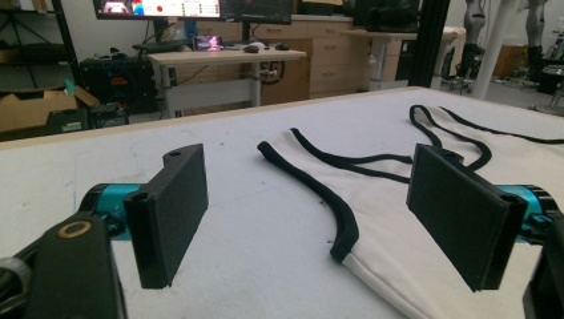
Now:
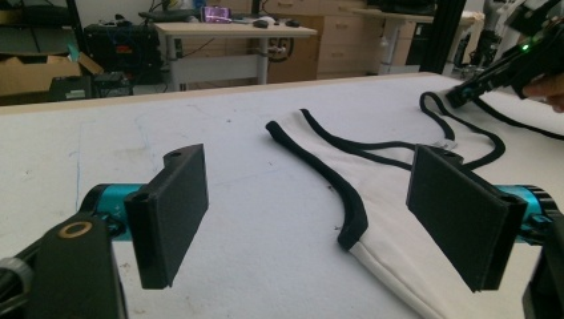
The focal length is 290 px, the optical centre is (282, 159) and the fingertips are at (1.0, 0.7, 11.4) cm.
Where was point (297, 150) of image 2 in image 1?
[289, 168]
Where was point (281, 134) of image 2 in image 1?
[272, 154]
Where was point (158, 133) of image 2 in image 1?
[153, 159]
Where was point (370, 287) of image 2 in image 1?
[363, 297]
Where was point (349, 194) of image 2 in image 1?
[340, 208]
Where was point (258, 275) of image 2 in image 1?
[253, 292]
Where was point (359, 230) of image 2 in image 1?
[351, 242]
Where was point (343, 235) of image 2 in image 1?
[336, 248]
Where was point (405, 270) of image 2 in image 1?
[397, 278]
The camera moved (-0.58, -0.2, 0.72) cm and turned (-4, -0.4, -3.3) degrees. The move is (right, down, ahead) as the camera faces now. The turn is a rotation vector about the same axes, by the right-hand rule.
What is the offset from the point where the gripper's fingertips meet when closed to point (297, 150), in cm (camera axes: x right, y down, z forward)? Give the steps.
Match in image 1: (289, 168)
Lens distortion: small
Corrected for the turn = (289, 168) rotated by (4, 0.4, 3.3) degrees = (291, 148)
Disparity in x = 291 - 297 = -6 px, too small to triangulate
Estimated depth ≈ 27.3 cm
Right of the camera = (x - centre x) · depth / focal length = (297 - 282) · 27.3 / 290 = 1.4 cm
Down from the camera = (y - centre y) · depth / focal length = (150 - 159) · 27.3 / 290 = -0.8 cm
From the fingertips = (right, down, depth) - fingertips = (1.4, -0.8, 27.3) - (1.0, 0.7, 11.4) = (0.4, -1.5, 15.9) cm
Would closing now pinch that exact spot? no
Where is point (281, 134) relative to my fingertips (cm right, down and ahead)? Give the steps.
Match in image 1: (272, 154)
Lens distortion: small
Corrected for the turn = (272, 154) rotated by (4, 0.4, 3.3) degrees = (275, 133)
Disparity in x = 275 - 281 = -6 px, too small to triangulate
Estimated depth ≈ 28.8 cm
Right of the camera = (x - centre x) · depth / focal length = (281 - 282) · 28.8 / 290 = -0.1 cm
Down from the camera = (y - centre y) · depth / focal length = (134 - 159) · 28.8 / 290 = -2.5 cm
From the fingertips = (right, down, depth) - fingertips = (-0.1, -2.5, 28.8) - (1.0, 0.7, 11.4) = (-1.1, -3.2, 17.4) cm
Would closing now pinch that exact spot? no
